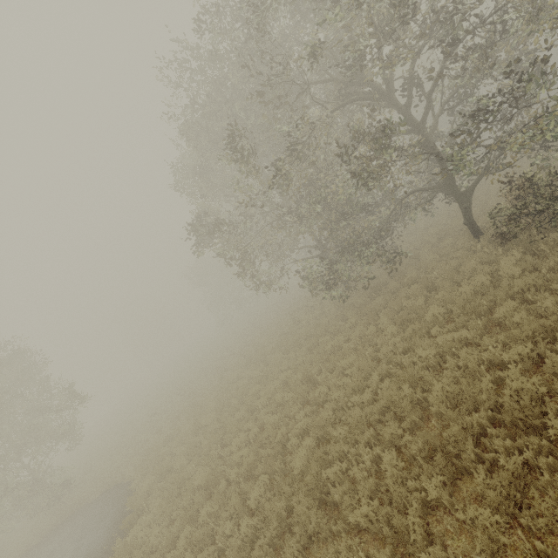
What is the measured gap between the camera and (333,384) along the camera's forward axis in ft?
31.0

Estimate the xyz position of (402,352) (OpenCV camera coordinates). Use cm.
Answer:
(414, 247, 935)

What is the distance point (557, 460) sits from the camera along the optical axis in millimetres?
4422

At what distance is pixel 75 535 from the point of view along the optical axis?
44.6ft

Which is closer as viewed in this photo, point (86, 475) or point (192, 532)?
point (192, 532)

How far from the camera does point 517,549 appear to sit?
3.85 metres

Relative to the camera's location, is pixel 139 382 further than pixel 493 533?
Yes

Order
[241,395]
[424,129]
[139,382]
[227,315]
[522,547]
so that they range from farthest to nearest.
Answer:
1. [139,382]
2. [227,315]
3. [241,395]
4. [424,129]
5. [522,547]

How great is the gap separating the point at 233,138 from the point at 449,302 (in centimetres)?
1010

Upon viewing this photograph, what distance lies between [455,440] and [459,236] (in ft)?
41.8

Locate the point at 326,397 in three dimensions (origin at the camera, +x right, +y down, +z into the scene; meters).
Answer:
(1.69, 4.21, 9.94)

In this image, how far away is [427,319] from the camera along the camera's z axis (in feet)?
30.7

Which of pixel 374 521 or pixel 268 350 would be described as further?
pixel 268 350

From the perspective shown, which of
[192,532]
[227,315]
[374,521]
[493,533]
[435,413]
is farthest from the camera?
[227,315]

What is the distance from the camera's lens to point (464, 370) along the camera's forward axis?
23.7 ft

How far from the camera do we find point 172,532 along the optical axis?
8367 mm

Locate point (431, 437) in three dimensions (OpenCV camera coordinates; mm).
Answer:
(2980, 3100, 5465)

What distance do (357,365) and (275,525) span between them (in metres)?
5.36

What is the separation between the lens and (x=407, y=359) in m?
8.51

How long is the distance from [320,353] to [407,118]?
11.3 metres

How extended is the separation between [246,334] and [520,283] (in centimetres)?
2582

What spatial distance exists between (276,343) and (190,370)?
55.3ft
